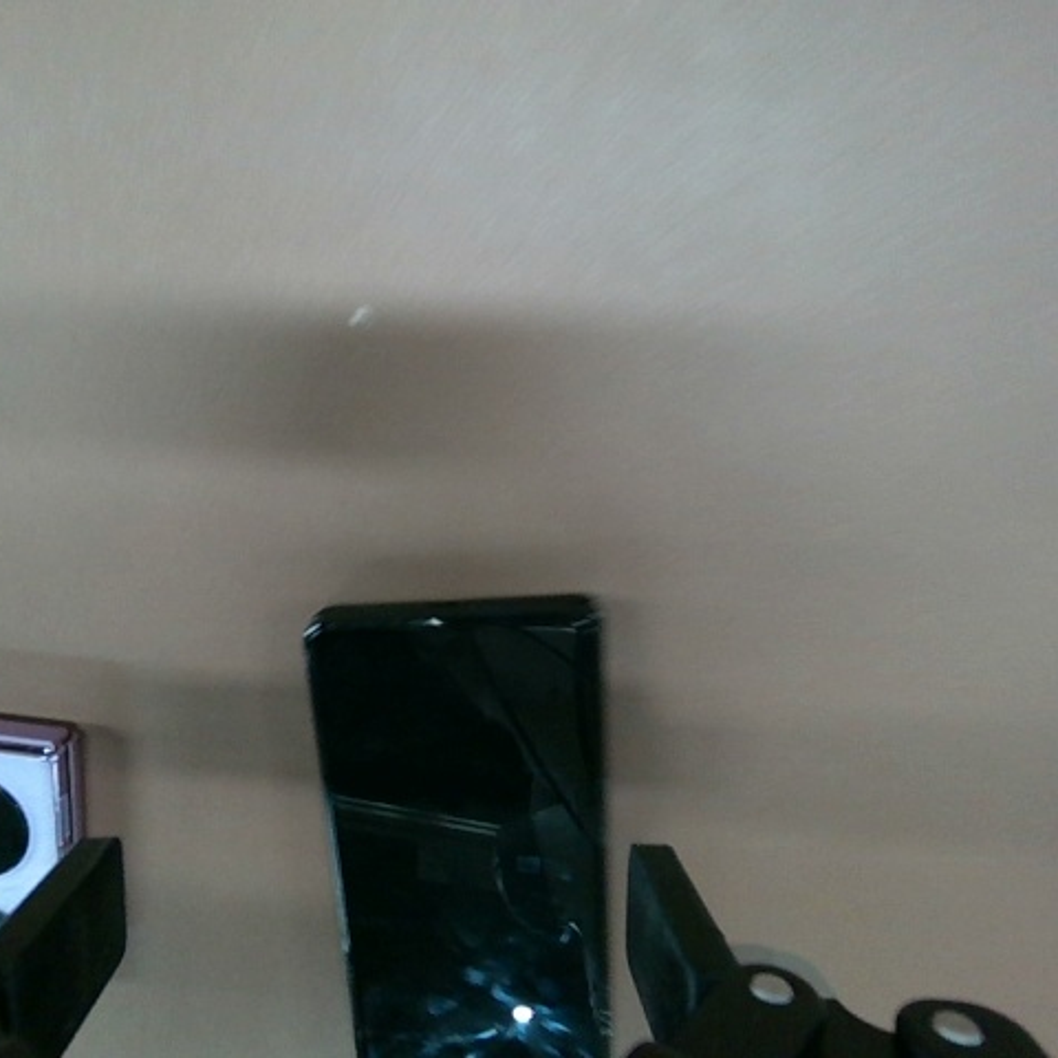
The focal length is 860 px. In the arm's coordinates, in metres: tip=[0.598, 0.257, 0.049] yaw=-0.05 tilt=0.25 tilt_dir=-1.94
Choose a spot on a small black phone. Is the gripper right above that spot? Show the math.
Small black phone: at (457, 710)
Spot straight below the gripper: (403, 741)
Error right in the image: about 0.013 m
Error up in the image: about 0.008 m
Image right, in the arm's axes = (cos(yaw), sin(yaw)) = (cos(-0.05), sin(-0.05)) = (0.999, -0.050)
Image up, in the arm's axes = (-sin(yaw), cos(yaw)) = (0.050, 0.999)
Move = error right * image right + error up * image up = 0.013 * (0.999, -0.050) + 0.008 * (0.050, 0.999) = (0.013, 0.007) m
New position = tip + move = (0.598, 0.257) + (0.013, 0.007) = (0.611, 0.264) m
Distance to move = sqrt(0.013^2 + 0.007^2) = 0.015 m
Lined up (within 0.02 m)? 0.015 < 0.02, so yes
